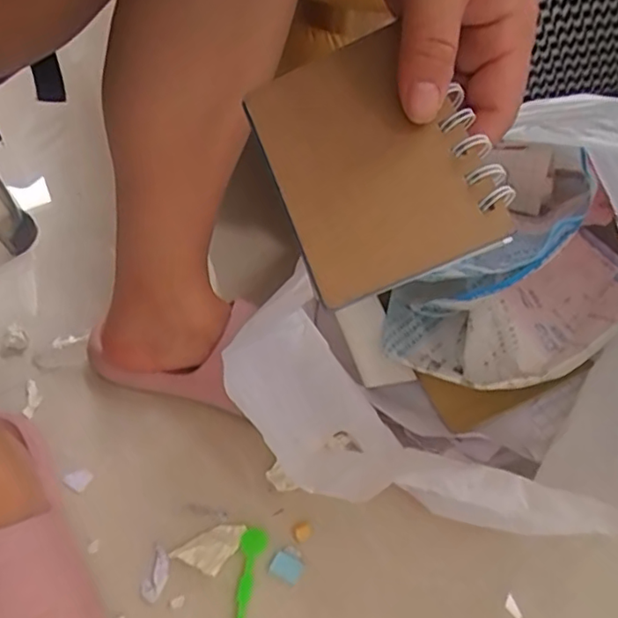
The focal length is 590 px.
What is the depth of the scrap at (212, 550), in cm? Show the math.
Edges: (186, 563), (246, 526)
Physical size ≈ 5.4 cm
Size in the image = √((246 - 186)² + (563 - 526)²) = 70 px
Depth = focal length × physical size / size in the image = 590 × 5.4 / 70 = 45.5 cm
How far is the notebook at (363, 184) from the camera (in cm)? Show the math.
Edges: (339, 49), (430, 271)
Physical size ≈ 9.8 cm
Size in the image = √((430 - 339)² + (271 - 49)²) = 240 px
Depth = focal length × physical size / size in the image = 590 × 9.8 / 240 = 24.1 cm
